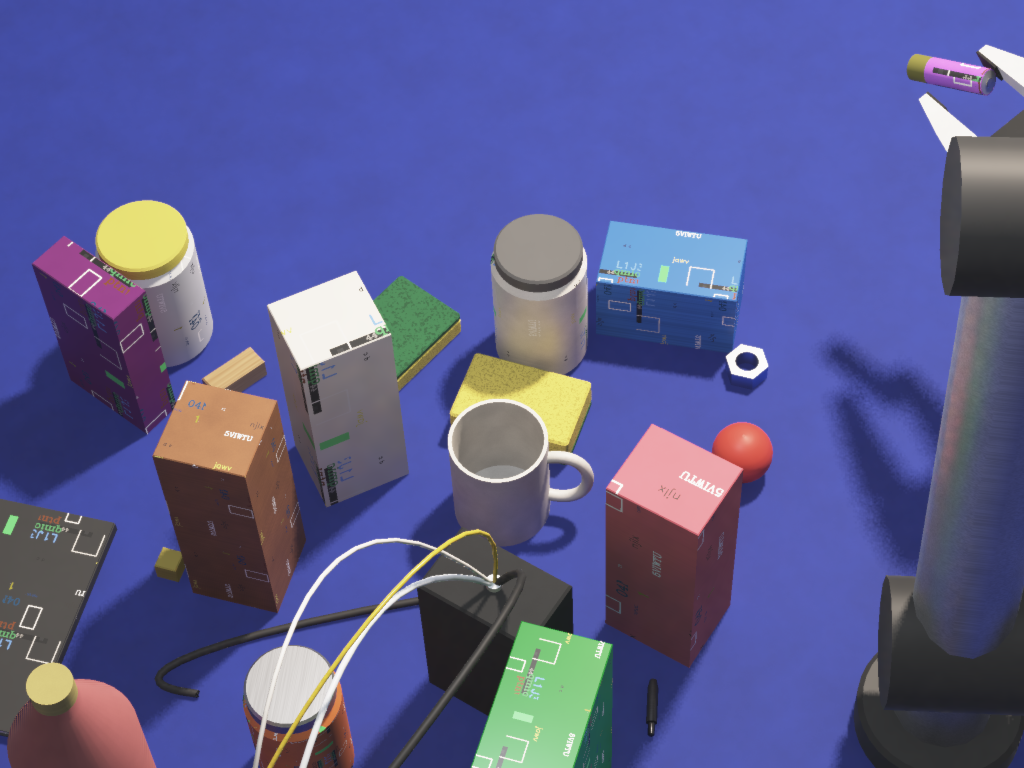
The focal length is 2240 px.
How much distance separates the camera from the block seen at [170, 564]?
roughly 1.81 m
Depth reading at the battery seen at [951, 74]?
roughly 1.74 m
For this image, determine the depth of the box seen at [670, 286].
roughly 1.89 m
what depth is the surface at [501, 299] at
roughly 1.85 m
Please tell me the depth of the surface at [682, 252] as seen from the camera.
roughly 1.91 m
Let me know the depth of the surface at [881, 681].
roughly 1.64 m
